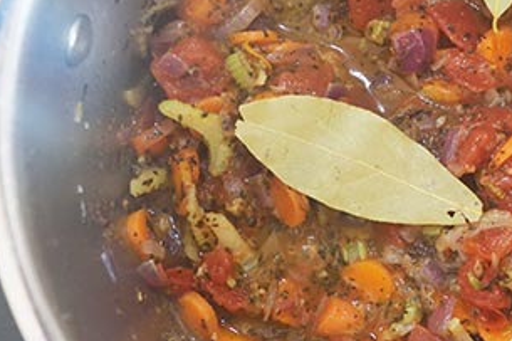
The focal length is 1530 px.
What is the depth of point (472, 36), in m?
0.419
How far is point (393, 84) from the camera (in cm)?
42.0
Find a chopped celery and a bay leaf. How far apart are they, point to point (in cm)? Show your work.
Chopped celery: pixel (203, 130), depth ≈ 40.7 cm
Bay leaf: pixel (353, 162), depth ≈ 39.9 cm
Gap in the image plane ≈ 4.1 cm
Depth gap = 40.7 - 39.9 = 0.8 cm
Distance = √(gap in the image plane² + depth gap²) = √(4.1² + 0.8²) = 4.2 cm
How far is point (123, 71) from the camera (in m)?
0.400
